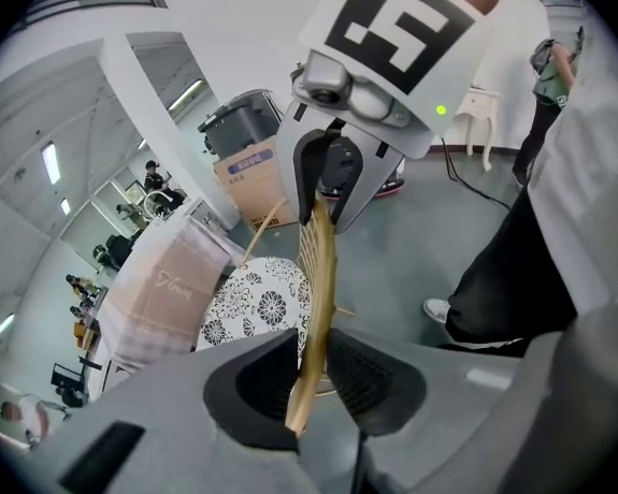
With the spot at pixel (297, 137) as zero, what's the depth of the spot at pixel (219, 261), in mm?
~589mm.
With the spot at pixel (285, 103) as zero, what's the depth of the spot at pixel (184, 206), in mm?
~239mm.
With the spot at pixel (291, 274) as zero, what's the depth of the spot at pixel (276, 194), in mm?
~802mm.
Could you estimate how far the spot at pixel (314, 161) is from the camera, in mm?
~145mm.
